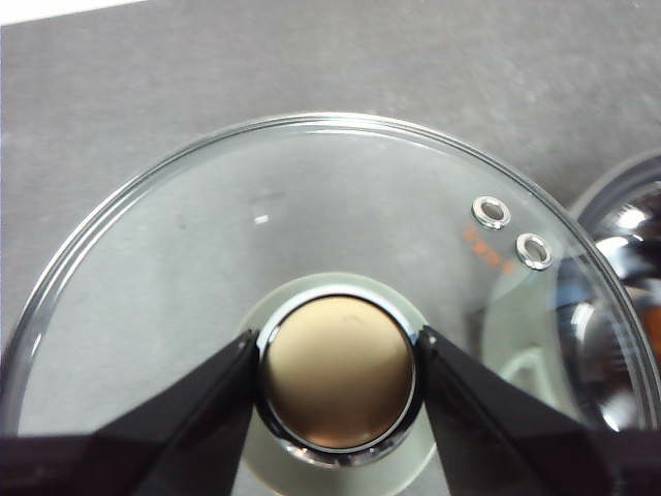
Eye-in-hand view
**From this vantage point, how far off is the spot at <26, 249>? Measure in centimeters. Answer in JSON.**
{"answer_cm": 41.6}

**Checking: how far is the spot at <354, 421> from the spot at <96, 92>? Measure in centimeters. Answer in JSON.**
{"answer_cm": 49.7}

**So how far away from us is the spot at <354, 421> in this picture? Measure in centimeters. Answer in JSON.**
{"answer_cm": 10.8}

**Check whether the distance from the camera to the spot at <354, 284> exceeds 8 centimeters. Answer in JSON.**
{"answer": true}

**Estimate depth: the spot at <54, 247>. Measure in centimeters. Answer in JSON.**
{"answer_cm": 41.7}

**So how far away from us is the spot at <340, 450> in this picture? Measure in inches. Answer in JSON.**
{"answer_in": 4.2}

